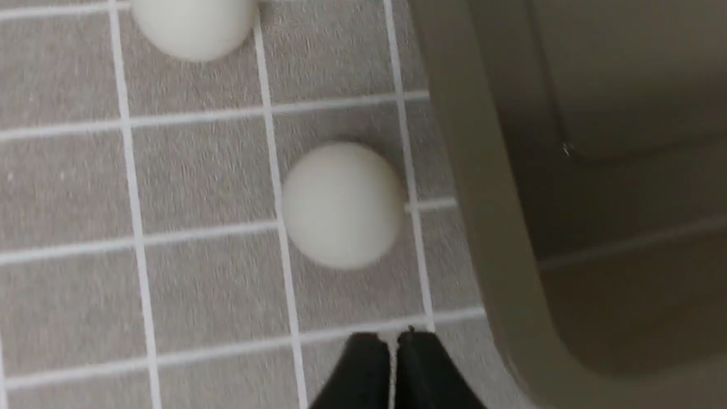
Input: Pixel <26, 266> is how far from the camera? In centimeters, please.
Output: 24.8cm or so.
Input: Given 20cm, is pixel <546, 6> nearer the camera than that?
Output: No.
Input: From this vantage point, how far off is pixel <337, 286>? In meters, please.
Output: Depth: 0.260m.
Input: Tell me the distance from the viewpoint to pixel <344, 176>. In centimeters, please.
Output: About 23.5cm.
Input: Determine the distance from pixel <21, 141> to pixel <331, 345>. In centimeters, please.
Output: Somewhere around 12.5cm.
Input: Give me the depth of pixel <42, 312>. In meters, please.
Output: Its depth is about 0.247m.
